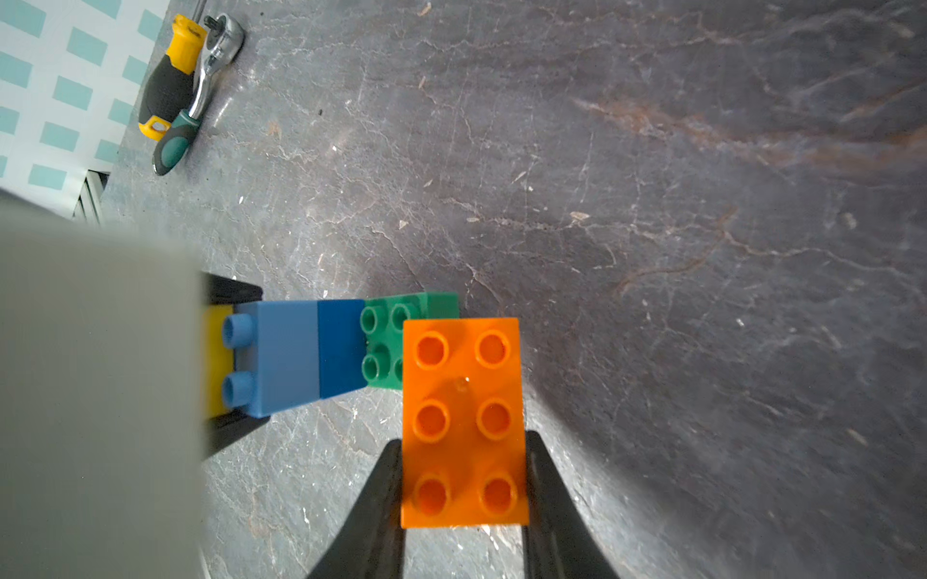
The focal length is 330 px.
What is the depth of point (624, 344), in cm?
11.8
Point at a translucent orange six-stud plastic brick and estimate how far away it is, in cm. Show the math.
Position in the image: (461, 372)
Edges: (403, 424), (523, 421)
Apparent span = sqrt((523 - 403)**2 + (424 - 421)**2) = 120 px
Real span ~ 3.2 cm
Distance = focal length * real span / apparent span = 330 * 3.2 / 120 = 8.8 cm
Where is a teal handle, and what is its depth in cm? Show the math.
Position in the image: (178, 137)
Edges: (155, 172), (191, 117)
Apparent span = sqrt((191 - 155)**2 + (172 - 117)**2) = 66 px
Real span ~ 6.0 cm
Distance = focal length * real span / apparent span = 330 * 6.0 / 66 = 30.0 cm
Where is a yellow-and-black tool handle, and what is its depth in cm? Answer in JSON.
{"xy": [169, 89], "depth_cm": 29.4}
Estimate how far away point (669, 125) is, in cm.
11.7
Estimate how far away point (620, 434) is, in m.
0.12
